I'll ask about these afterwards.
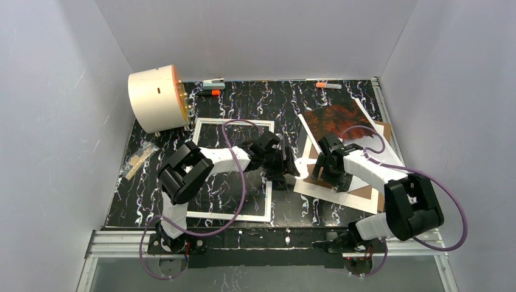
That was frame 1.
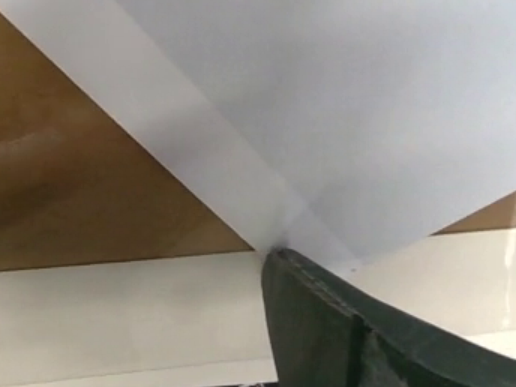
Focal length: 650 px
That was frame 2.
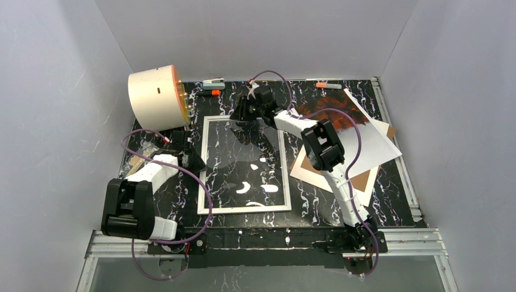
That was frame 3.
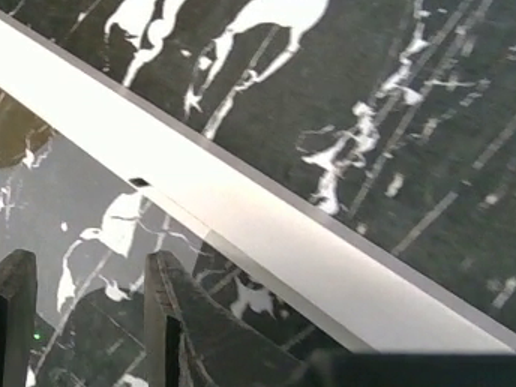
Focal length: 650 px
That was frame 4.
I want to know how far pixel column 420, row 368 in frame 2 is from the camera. 8.3 cm
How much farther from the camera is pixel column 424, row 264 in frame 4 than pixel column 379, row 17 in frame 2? 2.4 cm
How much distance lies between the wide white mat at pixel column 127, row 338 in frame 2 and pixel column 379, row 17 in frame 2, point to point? 9.7 cm
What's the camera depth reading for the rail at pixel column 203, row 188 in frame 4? 15.7 cm
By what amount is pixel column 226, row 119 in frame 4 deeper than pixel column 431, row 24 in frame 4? 2.2 cm
